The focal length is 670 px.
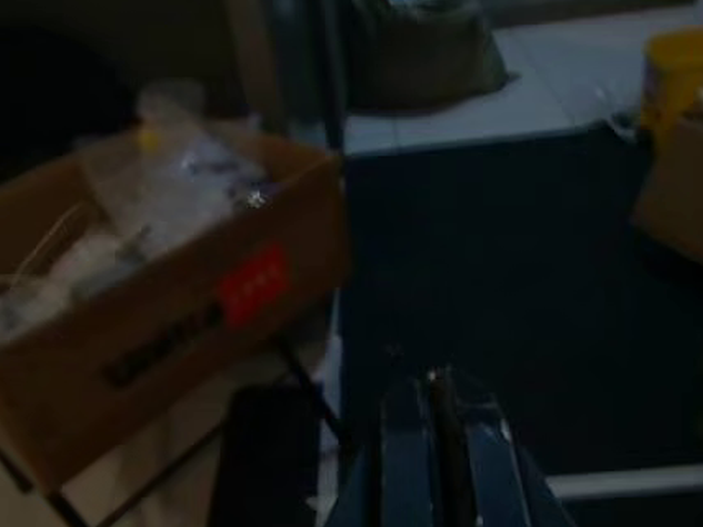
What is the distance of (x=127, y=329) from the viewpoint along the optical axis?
2.134ft

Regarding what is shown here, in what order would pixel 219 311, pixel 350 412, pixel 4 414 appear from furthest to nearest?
pixel 350 412 > pixel 219 311 > pixel 4 414

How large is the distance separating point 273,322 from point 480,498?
743 millimetres

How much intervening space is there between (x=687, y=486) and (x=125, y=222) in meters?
0.869

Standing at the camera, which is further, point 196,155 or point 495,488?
point 196,155

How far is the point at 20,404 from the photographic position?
592 mm

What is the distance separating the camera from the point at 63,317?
59.8 cm

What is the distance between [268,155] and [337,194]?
116 mm

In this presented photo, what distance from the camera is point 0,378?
0.572 meters

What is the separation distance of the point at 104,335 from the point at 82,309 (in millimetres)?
38

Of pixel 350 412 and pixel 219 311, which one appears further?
pixel 350 412

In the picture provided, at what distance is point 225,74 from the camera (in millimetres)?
1047

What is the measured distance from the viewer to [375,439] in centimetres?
8.5

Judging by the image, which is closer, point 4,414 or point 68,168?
point 4,414

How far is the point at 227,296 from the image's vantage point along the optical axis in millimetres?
733

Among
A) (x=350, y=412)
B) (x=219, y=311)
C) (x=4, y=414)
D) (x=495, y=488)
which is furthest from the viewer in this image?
(x=350, y=412)

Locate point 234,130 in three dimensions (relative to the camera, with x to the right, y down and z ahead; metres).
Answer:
(-0.150, -0.170, 0.889)

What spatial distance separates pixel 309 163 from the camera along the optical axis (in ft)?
2.725

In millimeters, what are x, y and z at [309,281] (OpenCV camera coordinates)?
(-50, 23, 831)

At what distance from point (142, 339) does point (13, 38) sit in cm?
54.4

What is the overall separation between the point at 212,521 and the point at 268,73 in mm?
704

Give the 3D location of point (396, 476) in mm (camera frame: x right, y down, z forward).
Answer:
(5, 25, 76)

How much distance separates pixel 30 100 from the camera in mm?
954
